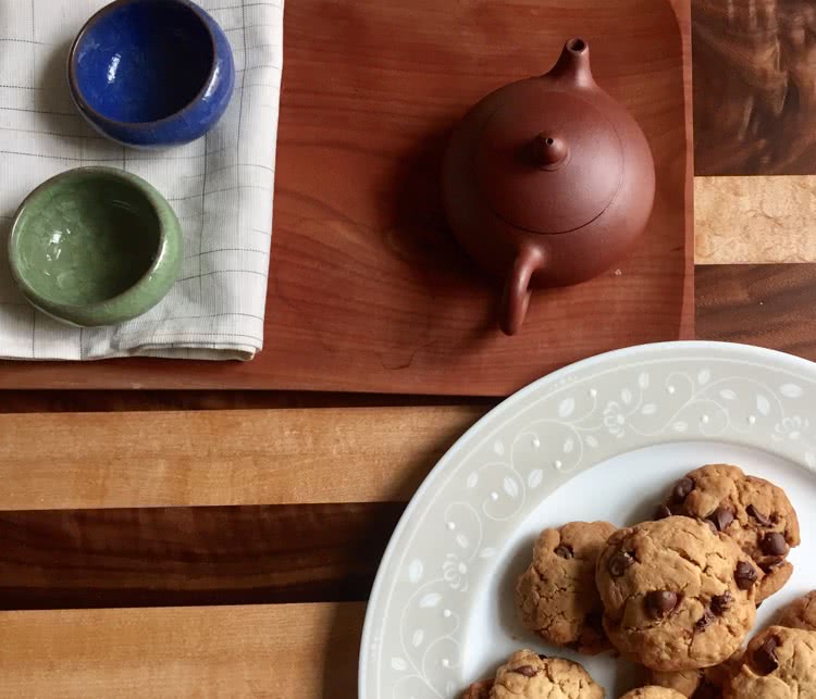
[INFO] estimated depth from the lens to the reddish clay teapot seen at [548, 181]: 478 millimetres
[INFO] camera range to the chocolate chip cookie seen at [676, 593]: 477 millimetres
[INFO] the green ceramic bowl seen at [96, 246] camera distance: 519 millimetres
